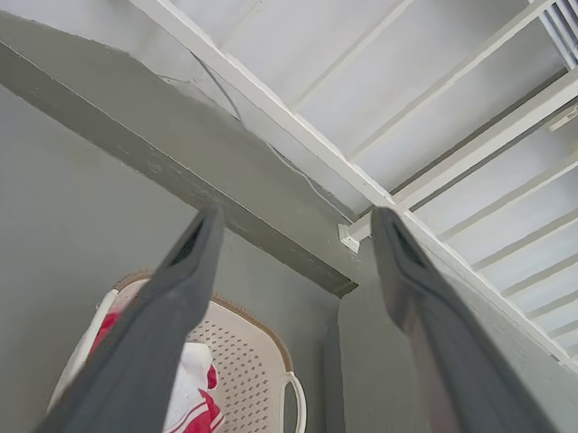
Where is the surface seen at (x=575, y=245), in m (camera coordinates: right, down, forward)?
(0.865, 0.089, 1.107)

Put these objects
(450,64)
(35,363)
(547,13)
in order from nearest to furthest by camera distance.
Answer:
(35,363), (547,13), (450,64)

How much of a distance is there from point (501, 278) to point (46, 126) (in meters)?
1.306

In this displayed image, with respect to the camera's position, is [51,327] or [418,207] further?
[418,207]

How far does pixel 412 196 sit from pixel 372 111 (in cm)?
28.6

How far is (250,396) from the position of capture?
550 millimetres

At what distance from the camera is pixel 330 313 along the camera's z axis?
3.023 ft

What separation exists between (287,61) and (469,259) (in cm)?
82.3

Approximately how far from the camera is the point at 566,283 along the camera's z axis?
117.3cm

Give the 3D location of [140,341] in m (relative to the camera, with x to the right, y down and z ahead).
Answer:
(-0.027, 0.023, 0.068)

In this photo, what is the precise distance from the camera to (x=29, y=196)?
1.785 ft

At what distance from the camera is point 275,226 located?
0.841 metres

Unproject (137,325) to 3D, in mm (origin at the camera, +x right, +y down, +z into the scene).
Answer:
(-28, 20, 68)

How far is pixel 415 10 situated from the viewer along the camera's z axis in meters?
0.869

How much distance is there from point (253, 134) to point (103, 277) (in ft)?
1.978

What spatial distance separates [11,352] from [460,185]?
3.766 feet

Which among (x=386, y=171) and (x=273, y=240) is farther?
(x=386, y=171)

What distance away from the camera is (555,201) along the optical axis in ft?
3.437

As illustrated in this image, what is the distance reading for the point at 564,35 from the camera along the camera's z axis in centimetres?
72.1

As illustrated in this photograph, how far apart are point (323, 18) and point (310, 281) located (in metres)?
0.658

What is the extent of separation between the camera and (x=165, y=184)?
2.454ft

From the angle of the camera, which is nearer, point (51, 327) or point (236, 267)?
point (51, 327)

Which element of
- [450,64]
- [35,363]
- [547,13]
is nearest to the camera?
[35,363]
